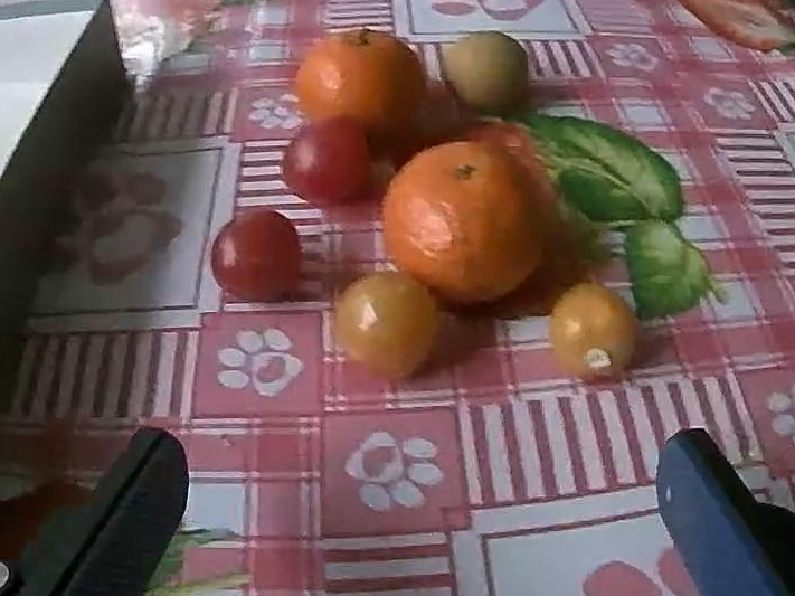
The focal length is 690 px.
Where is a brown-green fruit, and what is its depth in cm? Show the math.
Position in the image: (488, 69)
Opposite edges: (442, 74), (529, 74)
Apparent size = 529 - 442 = 87 px
Actual size ≈ 2.7 cm
Depth = focal length × actual size / apparent size = 690 × 2.7 / 87 = 21.4 cm
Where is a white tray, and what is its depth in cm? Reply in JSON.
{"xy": [57, 157], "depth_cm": 17.9}
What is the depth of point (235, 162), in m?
0.204
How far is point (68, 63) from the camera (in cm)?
18.2
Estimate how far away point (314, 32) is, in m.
0.254
